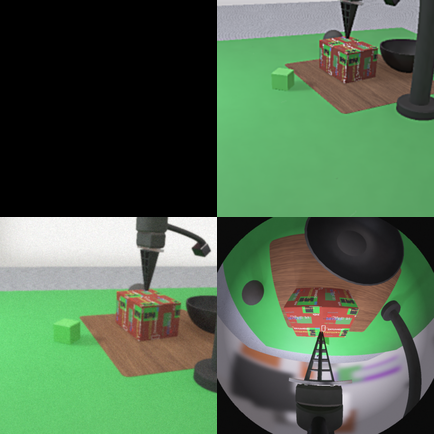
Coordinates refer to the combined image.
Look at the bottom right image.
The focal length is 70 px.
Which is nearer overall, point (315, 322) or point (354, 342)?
point (315, 322)

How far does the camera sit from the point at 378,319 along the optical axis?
25.1cm

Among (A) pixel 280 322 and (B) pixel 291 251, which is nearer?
(B) pixel 291 251

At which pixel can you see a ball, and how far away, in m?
(252, 292), 0.097 m

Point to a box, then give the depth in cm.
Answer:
(321, 311), 12.1 cm

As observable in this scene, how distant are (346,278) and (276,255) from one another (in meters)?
0.157

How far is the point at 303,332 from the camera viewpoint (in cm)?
16.9

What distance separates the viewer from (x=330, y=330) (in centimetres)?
16.2

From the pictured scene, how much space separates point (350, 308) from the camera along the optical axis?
116mm

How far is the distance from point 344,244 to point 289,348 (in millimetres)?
590

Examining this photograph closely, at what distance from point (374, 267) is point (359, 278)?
51 millimetres

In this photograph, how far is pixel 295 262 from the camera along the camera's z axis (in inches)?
4.27

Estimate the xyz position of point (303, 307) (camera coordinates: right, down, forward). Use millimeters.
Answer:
(-34, -29, 113)

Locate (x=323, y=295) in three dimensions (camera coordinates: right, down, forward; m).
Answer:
(-0.003, -0.057, 0.136)

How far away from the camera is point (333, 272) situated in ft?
0.271

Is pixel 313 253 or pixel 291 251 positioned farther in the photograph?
pixel 291 251

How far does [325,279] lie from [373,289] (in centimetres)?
13.1

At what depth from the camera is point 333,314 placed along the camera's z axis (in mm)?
127

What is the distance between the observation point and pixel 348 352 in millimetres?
550
